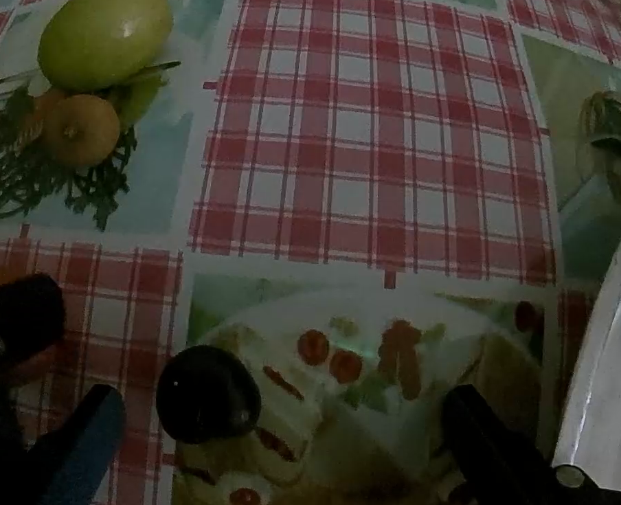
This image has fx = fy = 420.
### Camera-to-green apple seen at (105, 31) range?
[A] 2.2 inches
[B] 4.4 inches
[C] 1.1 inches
B

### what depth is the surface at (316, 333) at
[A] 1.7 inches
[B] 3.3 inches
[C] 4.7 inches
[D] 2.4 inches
C

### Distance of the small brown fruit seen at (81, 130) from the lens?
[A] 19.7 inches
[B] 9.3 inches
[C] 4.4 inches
C

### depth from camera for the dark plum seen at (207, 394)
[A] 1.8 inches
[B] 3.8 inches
B

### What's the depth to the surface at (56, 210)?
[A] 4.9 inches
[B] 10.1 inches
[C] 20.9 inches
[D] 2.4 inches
A

